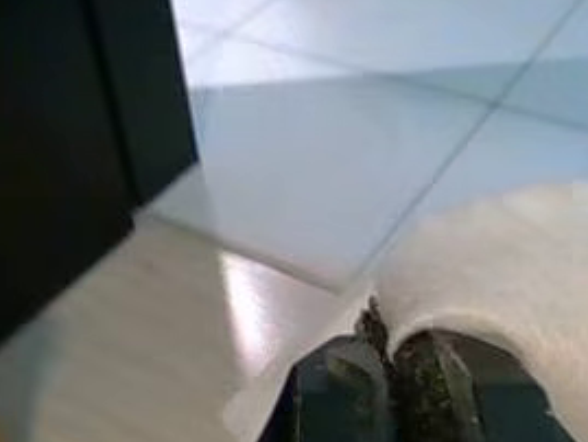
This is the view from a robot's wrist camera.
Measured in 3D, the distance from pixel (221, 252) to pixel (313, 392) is 1.154m.
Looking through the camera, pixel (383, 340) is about 0.092m away.
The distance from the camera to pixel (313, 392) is 0.077m.
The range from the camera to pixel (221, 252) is 1.227m.
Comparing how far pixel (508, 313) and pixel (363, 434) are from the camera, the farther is pixel (508, 313).
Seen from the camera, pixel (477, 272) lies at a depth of 0.098m.
